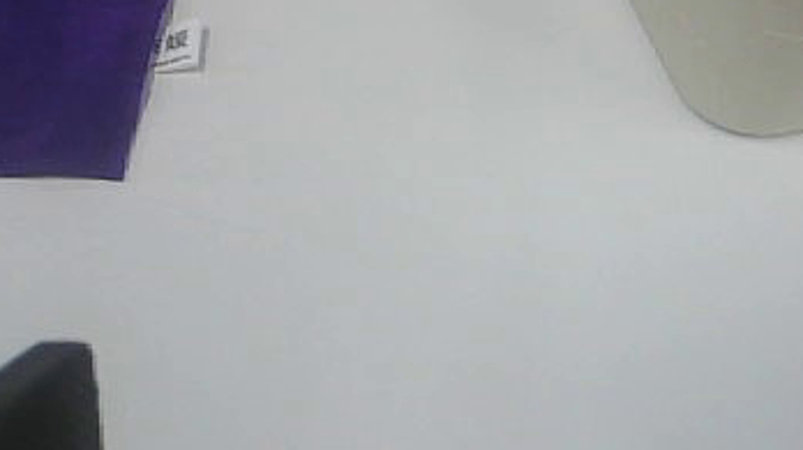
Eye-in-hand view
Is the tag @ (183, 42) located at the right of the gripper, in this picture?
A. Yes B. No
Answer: B.
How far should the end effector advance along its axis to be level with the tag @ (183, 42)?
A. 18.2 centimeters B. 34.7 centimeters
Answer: B.
